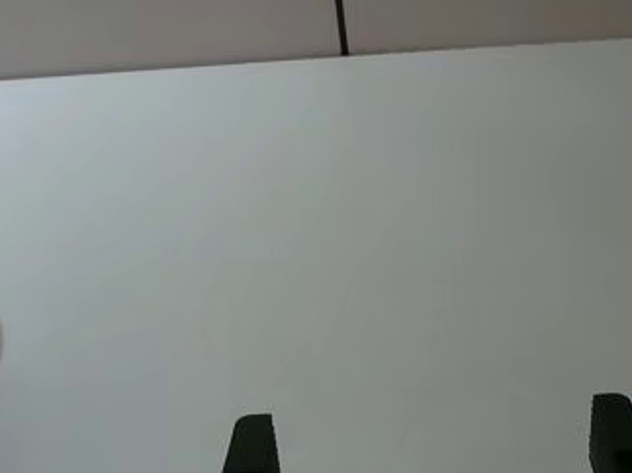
what depth is point (126,157) at
Options: 102 millimetres | 425 millimetres | 264 millimetres | 164 millimetres
425 millimetres
Could you tell me how far apart point (497,415) and point (629,69) really are?
Options: 248 millimetres | 70 millimetres | 107 millimetres | 163 millimetres
248 millimetres
Which is closest to the camera between point (494,358) and point (629,69)?
Options: point (494,358) | point (629,69)
point (494,358)
